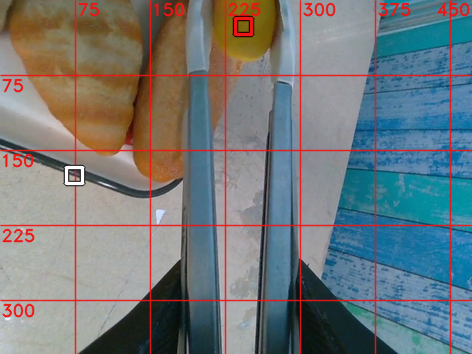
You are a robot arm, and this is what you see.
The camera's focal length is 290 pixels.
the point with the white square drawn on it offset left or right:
10.6 centimetres to the left
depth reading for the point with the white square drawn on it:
18.3 centimetres
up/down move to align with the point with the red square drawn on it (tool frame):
7.3 centimetres up
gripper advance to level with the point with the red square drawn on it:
5.6 centimetres
